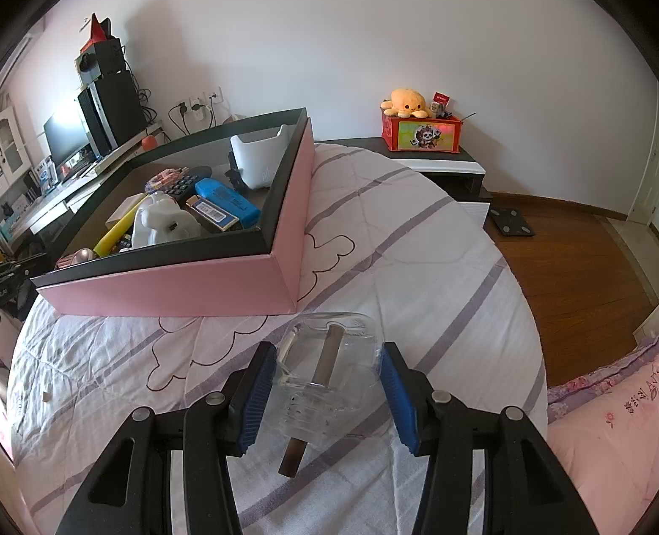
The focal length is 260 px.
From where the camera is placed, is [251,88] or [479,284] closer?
[479,284]

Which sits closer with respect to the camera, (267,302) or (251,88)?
(267,302)

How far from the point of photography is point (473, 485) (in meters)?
0.067

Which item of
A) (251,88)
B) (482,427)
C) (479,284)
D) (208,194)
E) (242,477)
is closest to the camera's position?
(482,427)

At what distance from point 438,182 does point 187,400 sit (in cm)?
109.6

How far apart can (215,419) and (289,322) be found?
2.96 inches

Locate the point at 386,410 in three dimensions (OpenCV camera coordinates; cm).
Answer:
(2.5, 6.1, 9.8)

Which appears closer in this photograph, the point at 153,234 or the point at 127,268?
the point at 127,268

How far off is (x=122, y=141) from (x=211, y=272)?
3.955ft

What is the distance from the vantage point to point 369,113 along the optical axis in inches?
41.68

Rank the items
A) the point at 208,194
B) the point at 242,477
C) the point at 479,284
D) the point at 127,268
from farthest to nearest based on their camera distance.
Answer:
1. the point at 208,194
2. the point at 479,284
3. the point at 127,268
4. the point at 242,477

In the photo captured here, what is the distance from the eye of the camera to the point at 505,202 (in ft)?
4.394

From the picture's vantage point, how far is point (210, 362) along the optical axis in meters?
0.123

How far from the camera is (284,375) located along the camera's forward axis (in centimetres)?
10.7

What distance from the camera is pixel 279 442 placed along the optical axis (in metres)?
0.092

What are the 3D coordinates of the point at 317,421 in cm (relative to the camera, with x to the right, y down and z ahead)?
(-0.5, 6.4, 9.5)

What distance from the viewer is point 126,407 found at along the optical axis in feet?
0.338

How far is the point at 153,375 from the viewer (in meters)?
0.118

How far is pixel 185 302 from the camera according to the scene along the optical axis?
0.136m

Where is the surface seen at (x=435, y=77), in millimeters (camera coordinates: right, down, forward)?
(488, -888, 900)

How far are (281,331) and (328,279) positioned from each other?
0.042m

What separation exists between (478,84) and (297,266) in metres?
1.381
